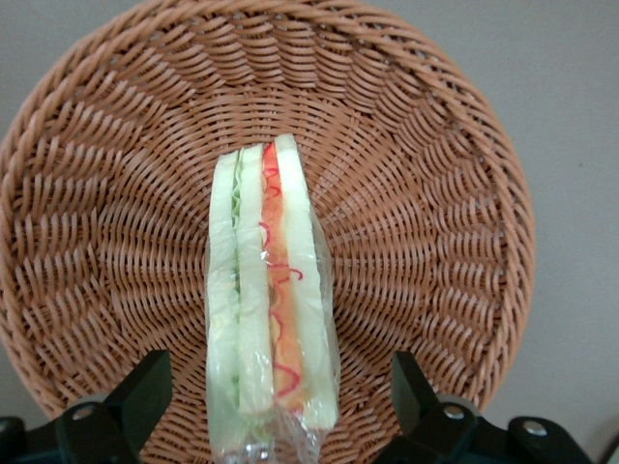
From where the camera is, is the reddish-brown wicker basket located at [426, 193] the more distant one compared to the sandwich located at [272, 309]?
Yes
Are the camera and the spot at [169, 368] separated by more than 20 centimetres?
No
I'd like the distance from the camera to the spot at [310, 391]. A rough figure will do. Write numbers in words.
Fourteen centimetres
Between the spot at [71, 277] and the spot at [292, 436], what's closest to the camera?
The spot at [292, 436]
